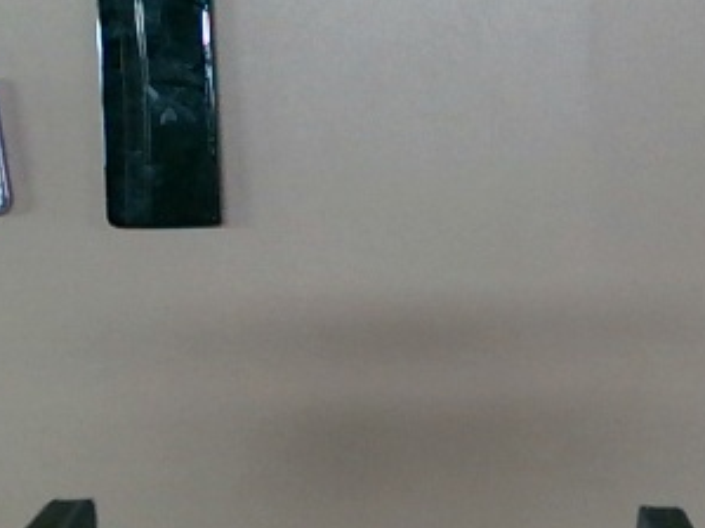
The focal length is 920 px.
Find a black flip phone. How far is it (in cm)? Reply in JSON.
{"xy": [154, 17], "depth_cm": 56.4}
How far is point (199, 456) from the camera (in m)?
0.595
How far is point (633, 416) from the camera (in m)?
0.588
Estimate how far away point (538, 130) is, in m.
0.573
